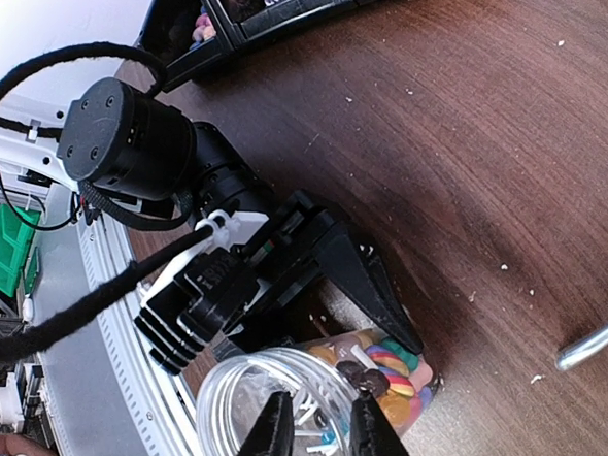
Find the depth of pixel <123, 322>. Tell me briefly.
In camera coordinates, pixel <123, 322> has a depth of 37.8cm.

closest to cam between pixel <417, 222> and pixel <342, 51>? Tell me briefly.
Of pixel <417, 222> and pixel <342, 51>, the camera is closer to pixel <417, 222>.

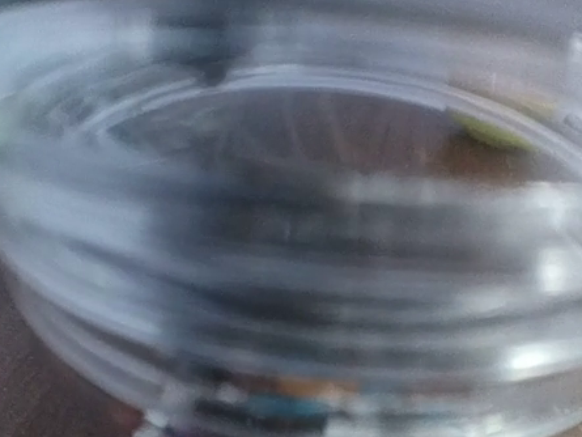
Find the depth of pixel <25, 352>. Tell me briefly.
In camera coordinates, pixel <25, 352> has a depth of 13.9cm.

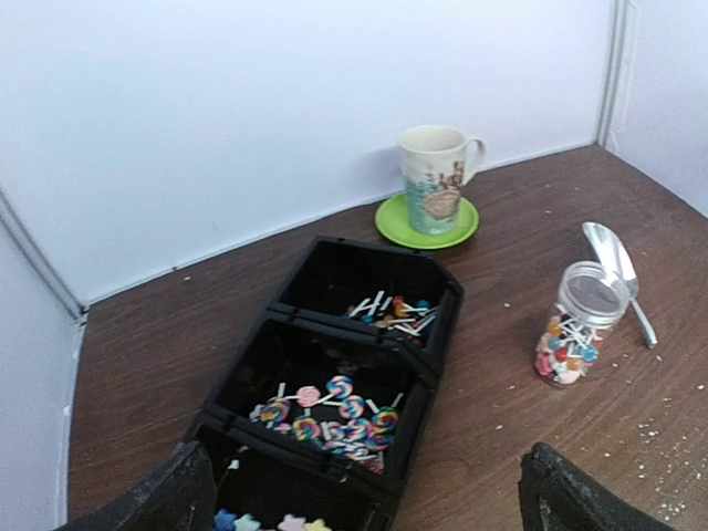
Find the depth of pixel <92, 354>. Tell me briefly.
In camera coordinates, pixel <92, 354> has a depth of 44.6cm.

